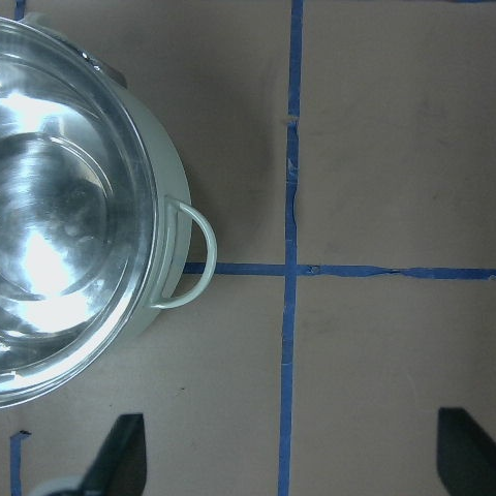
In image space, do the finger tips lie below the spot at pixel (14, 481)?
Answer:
no
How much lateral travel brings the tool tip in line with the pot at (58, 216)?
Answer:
left: 161 millimeters
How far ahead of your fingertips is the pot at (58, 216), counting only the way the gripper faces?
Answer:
213 millimeters
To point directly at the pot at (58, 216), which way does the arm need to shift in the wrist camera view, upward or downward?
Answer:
up
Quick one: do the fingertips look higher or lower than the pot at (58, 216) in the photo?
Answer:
lower
